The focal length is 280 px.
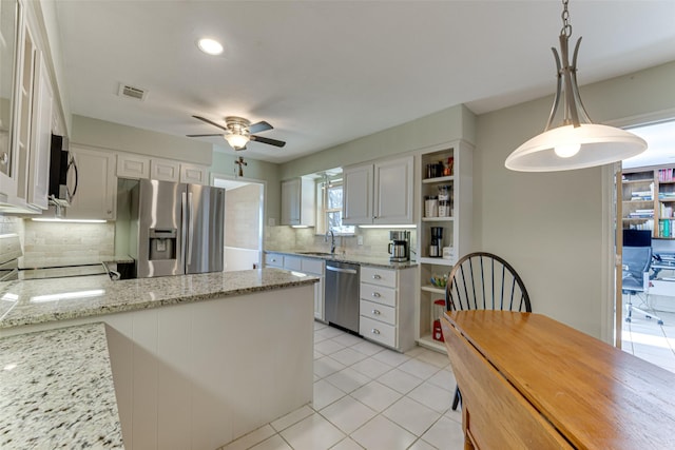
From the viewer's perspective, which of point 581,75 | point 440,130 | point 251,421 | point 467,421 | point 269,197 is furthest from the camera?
point 269,197

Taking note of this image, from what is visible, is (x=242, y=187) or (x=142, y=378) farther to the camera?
(x=242, y=187)

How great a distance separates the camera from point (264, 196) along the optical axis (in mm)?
4961

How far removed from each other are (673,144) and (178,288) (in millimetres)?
5597

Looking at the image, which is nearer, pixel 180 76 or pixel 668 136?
pixel 180 76

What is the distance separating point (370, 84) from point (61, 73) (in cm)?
230

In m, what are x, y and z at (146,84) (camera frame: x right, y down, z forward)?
(-1.64, -1.20, 2.42)

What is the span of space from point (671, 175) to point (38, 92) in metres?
7.31

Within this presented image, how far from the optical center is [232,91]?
2492mm

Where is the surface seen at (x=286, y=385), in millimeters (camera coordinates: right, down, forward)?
(-337, 1056, 1853)

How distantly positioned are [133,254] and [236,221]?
316 centimetres

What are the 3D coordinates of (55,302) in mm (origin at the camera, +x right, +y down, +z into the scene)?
(-1229, 340, 1226)

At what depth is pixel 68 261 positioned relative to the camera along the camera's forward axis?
307cm

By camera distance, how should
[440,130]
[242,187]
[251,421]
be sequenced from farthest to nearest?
1. [242,187]
2. [440,130]
3. [251,421]

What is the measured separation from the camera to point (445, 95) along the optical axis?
8.43ft

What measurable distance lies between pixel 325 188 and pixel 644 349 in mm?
4396

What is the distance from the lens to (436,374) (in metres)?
2.51

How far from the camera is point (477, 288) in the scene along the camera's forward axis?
2.97 meters

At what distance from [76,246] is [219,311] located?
287 cm

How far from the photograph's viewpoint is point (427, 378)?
2439 millimetres

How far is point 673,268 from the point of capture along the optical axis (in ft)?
14.0

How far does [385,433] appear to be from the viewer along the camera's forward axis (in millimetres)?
1775

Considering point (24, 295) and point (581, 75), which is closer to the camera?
point (24, 295)
